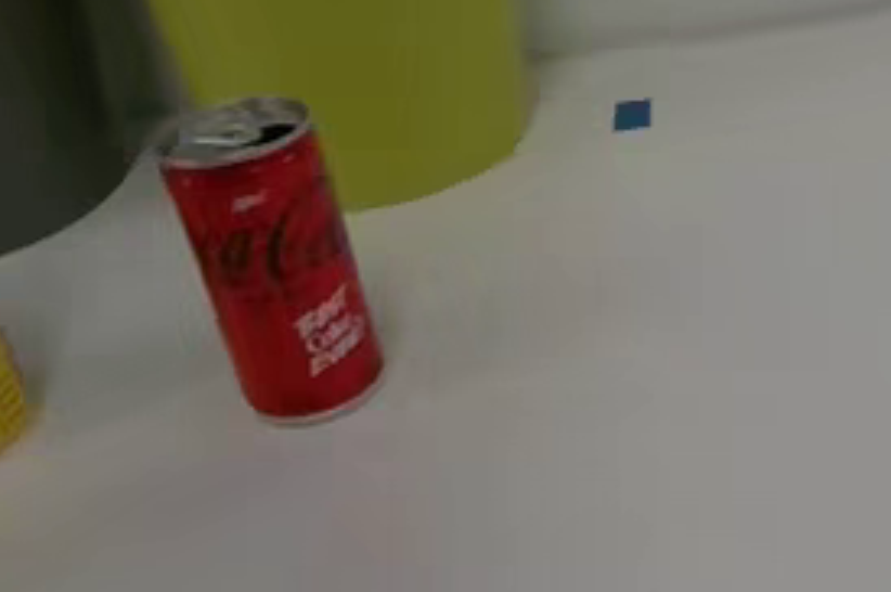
Work out how far the red can at pixel (268, 255) is from the camera's viewpoint. Answer in inches. Use a full sentence.
By my estimate, the red can at pixel (268, 255) is 16.4 inches from the camera.

Can I get the width of the red can at pixel (268, 255), in inches? Use a full sentence.
To grasp the red can at pixel (268, 255), the gripper must open about 2.0 inches.

how long the red can at pixel (268, 255) is, in inches? Use a full sentence.
In real life, the red can at pixel (268, 255) is about 4.5 inches long.

